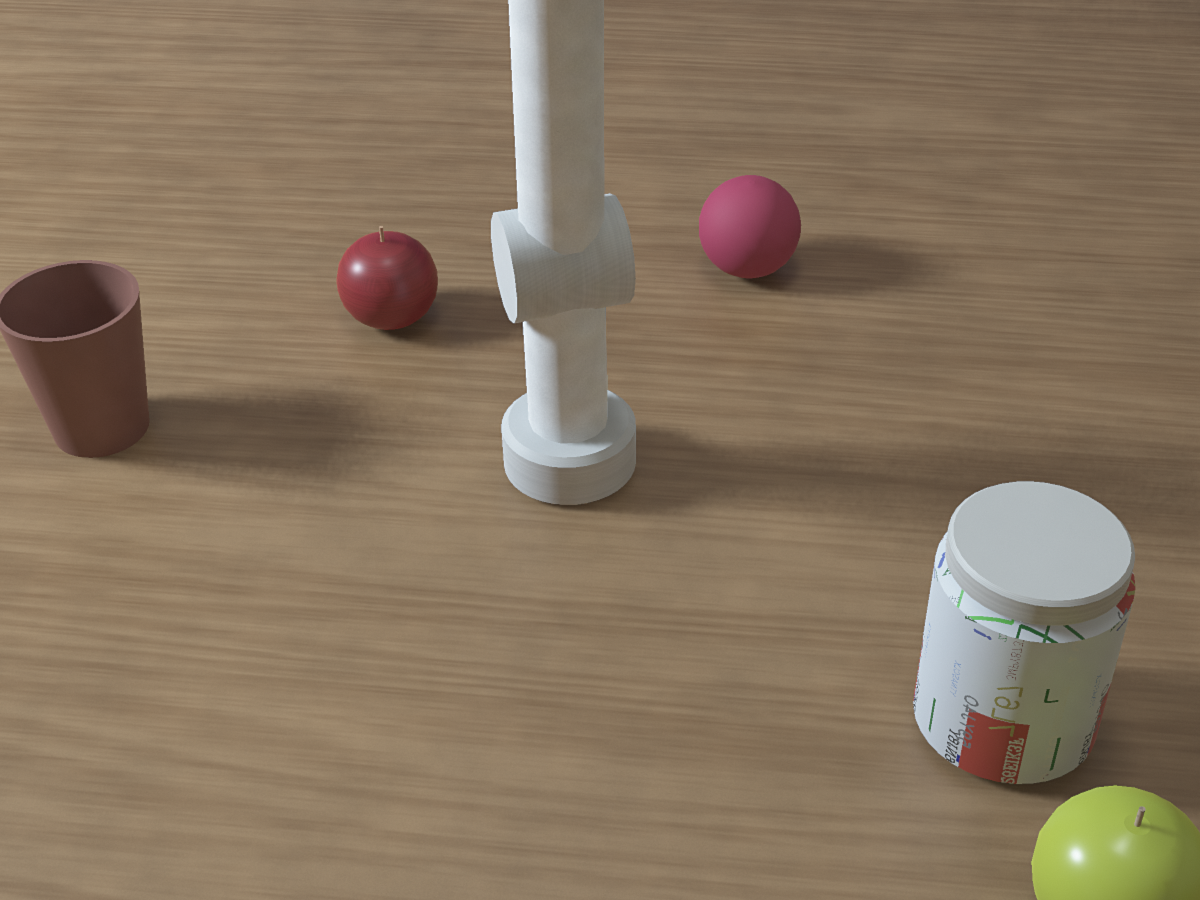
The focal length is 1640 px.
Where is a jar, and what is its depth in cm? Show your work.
Position in the image: (1023, 631)
Edge pixels: (984, 777), (1057, 485)
Apparent span = √((1057 - 984)² + (777 - 485)²) = 301 px
True span ≈ 13.8 cm
Depth = focal length · true span / apparent span = 1640 · 13.8 / 301 = 75.2 cm
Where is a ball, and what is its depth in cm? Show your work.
Position in the image: (749, 226)
Edge pixels: (750, 175), (750, 277)
Apparent span = 277 - 175 = 102 px
True span ≈ 6.5 cm
Depth = focal length · true span / apparent span = 1640 · 6.5 / 102 = 104.5 cm
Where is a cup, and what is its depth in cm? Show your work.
Position in the image: (83, 368)
Edge pixels: (66, 262), (81, 456)
Apparent span = √((81 - 66)² + (456 - 262)²) = 195 px
True span ≈ 11.2 cm
Depth = focal length · true span / apparent span = 1640 · 11.2 / 195 = 94.2 cm
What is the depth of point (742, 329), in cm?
104.1
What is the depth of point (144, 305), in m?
1.074
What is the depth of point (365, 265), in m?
1.010
